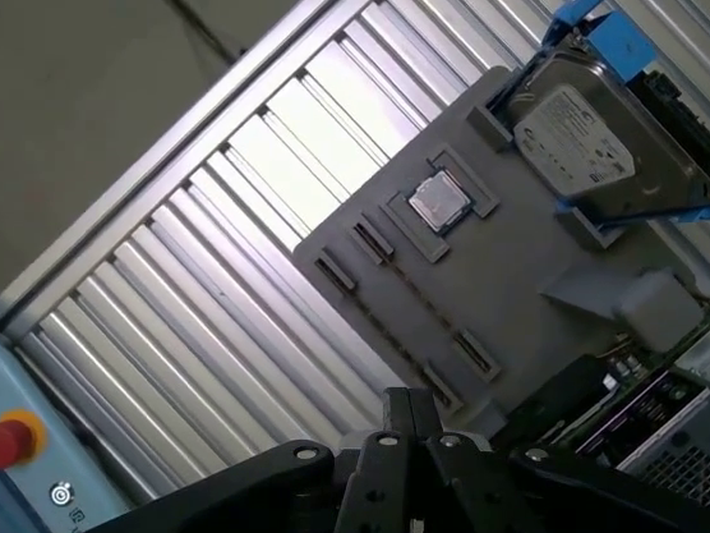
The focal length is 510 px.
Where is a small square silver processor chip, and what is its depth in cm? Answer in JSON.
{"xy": [438, 201], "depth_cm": 35.1}
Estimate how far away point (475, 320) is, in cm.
36.4
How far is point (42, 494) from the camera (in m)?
0.34
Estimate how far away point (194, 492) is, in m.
0.09
